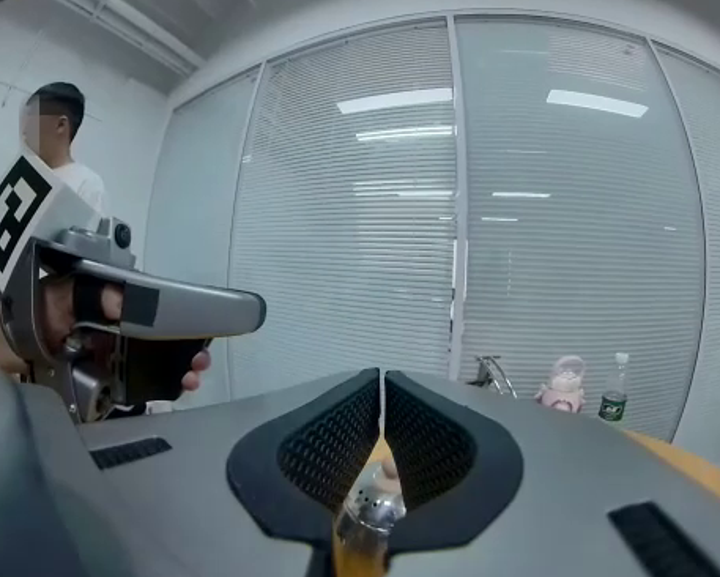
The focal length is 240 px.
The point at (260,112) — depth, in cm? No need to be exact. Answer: 101 cm.
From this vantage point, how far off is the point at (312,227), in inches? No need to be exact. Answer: 37 in.
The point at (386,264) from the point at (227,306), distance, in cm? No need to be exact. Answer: 76 cm.
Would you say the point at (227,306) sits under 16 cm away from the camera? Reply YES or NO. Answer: YES.
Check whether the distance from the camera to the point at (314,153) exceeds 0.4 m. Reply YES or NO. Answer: YES.
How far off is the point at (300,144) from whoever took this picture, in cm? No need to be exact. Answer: 94 cm.
